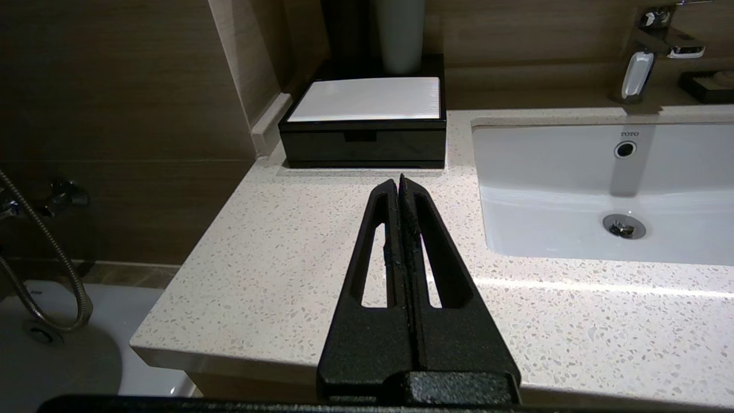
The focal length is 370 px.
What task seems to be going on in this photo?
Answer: Moving a gripper over a bathroom counter
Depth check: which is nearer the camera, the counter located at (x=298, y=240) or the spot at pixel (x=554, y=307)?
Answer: spot at pixel (x=554, y=307)
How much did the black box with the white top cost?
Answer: The photo can't tell me what the box cost.
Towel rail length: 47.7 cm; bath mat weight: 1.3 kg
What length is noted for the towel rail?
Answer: 47.7 cm
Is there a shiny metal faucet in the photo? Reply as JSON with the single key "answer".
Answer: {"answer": "yes"}
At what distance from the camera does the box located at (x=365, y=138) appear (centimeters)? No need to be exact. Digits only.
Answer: 47
